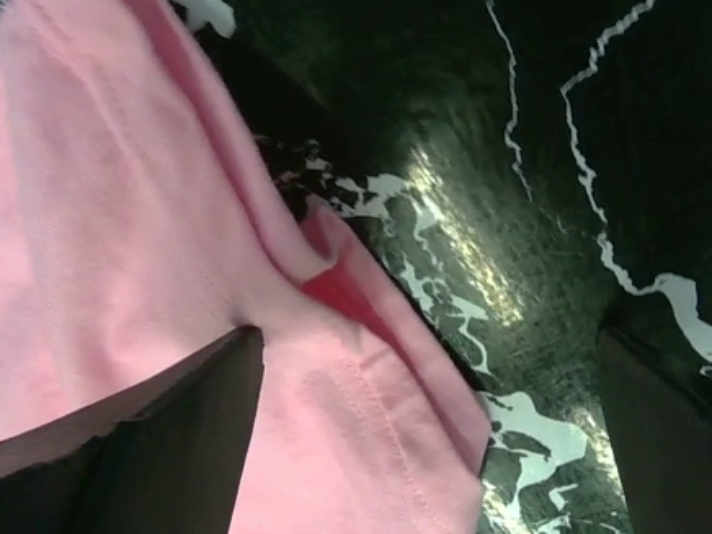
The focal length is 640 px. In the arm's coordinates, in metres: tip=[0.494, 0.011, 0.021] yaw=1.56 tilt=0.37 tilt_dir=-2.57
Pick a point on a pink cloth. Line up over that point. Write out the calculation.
Pink cloth: pixel (103, 226)
Going straight down, the gripper lands at: (435, 319)
Gap right in the picture: about -0.070 m
Gap up in the picture: about 0.028 m
Picture right, in the arm's axes = (cos(yaw), sin(yaw)) = (cos(1.56), sin(1.56)) = (0.011, 1.000)
Picture up, in the arm's axes = (-sin(yaw), cos(yaw)) = (-1.000, 0.011)
Move = gap right * picture right + gap up * picture up = -0.070 * (0.011, 1.000) + 0.028 * (-1.000, 0.011) = (-0.029, -0.070) m
New position = tip + move = (0.494, 0.011) + (-0.029, -0.070) = (0.465, -0.059) m
Distance to move = sqrt((-0.029)^2 + (-0.070)^2) = 0.076 m
Lined up to begin with (within 0.02 m)? 0.076 >= 0.02, so no
